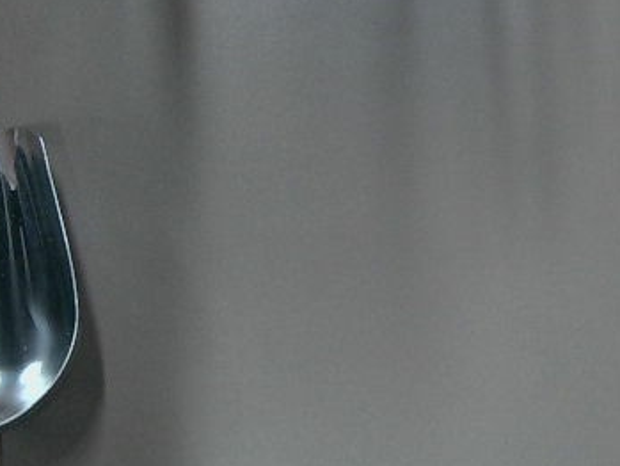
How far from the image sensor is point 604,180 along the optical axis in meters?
0.400

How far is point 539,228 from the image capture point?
399mm

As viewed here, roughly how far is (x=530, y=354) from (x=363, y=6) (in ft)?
0.620

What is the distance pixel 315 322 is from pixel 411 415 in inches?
2.52

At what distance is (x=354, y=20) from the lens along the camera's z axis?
0.411 m

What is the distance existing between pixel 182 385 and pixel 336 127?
146 mm

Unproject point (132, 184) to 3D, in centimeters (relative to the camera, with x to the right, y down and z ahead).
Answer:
(-8.7, -2.4, 40.4)

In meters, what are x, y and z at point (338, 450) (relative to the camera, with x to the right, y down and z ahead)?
(0.014, 0.104, 0.390)

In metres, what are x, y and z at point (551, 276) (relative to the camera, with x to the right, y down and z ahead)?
(0.117, 0.021, 0.396)

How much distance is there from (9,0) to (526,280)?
11.39 inches

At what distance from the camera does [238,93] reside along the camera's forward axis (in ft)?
1.338

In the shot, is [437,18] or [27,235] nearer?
[27,235]

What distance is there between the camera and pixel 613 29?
0.408 meters

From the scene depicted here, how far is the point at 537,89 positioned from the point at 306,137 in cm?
11.6

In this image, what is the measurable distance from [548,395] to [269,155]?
0.584 feet

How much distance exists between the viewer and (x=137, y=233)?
40.2cm

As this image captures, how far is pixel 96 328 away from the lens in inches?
15.64

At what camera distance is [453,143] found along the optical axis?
1.324 feet

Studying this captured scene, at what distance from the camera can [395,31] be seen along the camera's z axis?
41.0 cm
